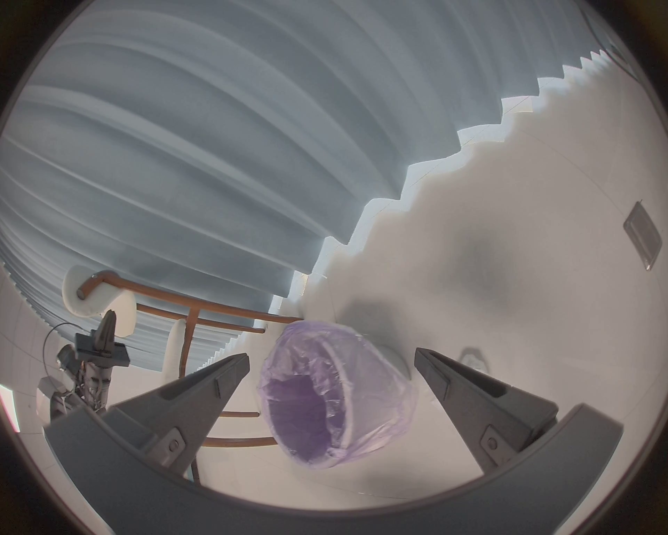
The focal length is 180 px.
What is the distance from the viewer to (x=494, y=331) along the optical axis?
0.257 metres

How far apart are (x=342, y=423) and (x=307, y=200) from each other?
0.467 metres

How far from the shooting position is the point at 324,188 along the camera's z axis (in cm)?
47.6

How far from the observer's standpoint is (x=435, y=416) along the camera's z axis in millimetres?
264

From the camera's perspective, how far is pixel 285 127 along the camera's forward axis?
0.350m

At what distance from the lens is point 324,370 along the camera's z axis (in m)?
0.214

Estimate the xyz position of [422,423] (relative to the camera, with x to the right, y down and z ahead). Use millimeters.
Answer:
(182, 320, 273)

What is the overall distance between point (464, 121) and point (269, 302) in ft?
3.308

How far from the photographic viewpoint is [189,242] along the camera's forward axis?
18.56 inches

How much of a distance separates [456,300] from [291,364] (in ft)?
1.150

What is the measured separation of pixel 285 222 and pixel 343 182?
21.5cm

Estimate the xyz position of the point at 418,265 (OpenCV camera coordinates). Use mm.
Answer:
(209, -4, 421)

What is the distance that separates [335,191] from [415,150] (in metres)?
0.267

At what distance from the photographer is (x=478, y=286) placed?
0.306 m

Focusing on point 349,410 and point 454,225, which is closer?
point 349,410

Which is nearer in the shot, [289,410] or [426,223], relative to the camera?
[289,410]

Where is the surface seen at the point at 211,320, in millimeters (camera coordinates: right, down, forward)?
(-537, 233, 678)

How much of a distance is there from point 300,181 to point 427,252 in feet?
1.195

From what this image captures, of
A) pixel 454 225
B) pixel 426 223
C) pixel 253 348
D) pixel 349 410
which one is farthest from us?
pixel 253 348

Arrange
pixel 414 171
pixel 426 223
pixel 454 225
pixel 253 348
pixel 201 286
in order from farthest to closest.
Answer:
pixel 253 348
pixel 201 286
pixel 414 171
pixel 426 223
pixel 454 225

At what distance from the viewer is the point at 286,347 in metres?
0.292

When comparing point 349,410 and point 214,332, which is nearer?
point 349,410

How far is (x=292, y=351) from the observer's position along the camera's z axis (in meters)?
0.282
